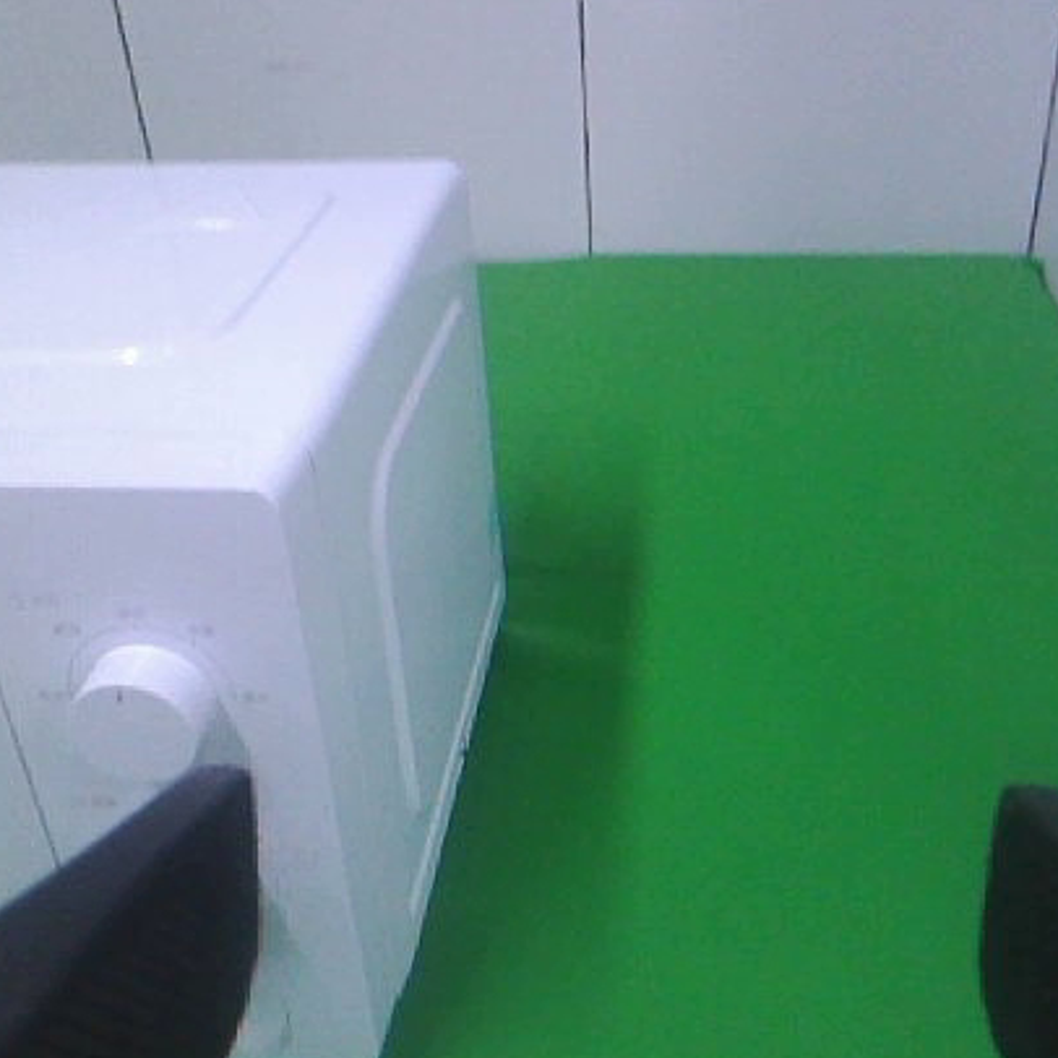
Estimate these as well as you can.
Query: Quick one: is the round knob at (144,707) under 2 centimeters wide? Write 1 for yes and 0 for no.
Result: 0
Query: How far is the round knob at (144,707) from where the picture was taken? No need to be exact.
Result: It's roughly 36 centimeters from the lens.
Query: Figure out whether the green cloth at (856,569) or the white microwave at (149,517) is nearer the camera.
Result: The white microwave is nearer the lens.
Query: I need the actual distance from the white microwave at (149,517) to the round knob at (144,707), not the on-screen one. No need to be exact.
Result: Roughly 5 centimeters.
